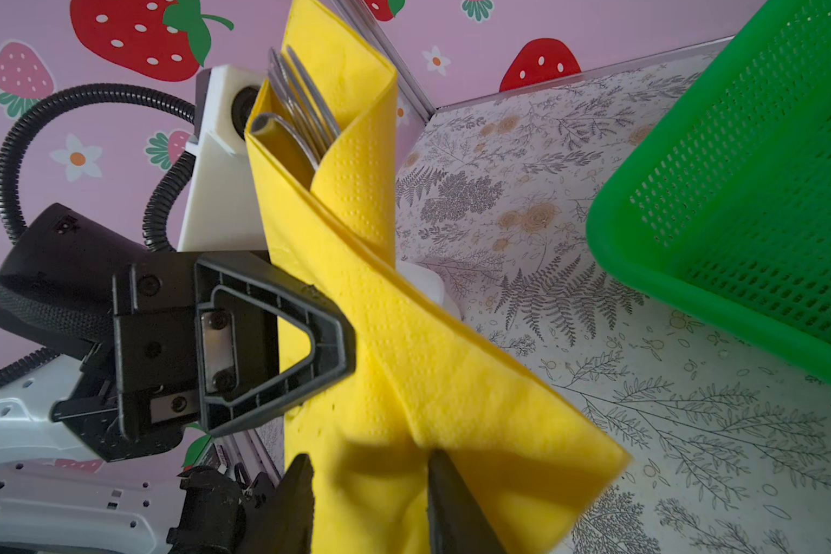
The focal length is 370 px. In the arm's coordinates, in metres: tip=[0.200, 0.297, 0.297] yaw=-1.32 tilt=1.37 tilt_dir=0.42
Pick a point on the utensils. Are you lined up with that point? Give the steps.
Utensils: at (301, 103)
Spot straight below the gripper: (366, 475)
Error right in the picture ≈ 0.022 m (as if seen from straight overhead; perspective puts the point's pixel left of the landing spot)
Error up in the picture ≈ 0.079 m
Picture right, in the arm's axes = (cos(yaw), sin(yaw)) = (cos(-1.32), sin(-1.32)) = (0.248, -0.969)
Picture up, in the arm's axes = (-sin(yaw), cos(yaw)) = (0.969, 0.248)
Move = error right * picture right + error up * picture up = 0.022 * (0.248, -0.969) + 0.079 * (0.969, 0.248) = (0.082, -0.002) m
Goal = tip + move = (0.200, 0.297) + (0.082, -0.002) = (0.282, 0.295) m
Distance to move = sqrt(0.082^2 + (-0.002)^2) = 0.082 m
Lined up (within 0.02 m)? 0.082 >= 0.02, so no
